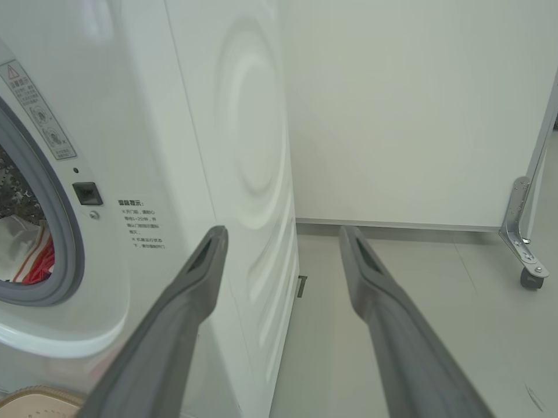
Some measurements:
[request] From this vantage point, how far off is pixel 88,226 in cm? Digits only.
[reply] 26.7
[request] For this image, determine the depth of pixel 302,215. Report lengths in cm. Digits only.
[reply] 92.8
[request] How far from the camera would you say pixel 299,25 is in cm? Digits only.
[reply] 70.4
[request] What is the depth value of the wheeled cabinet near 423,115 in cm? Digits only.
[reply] 73.3
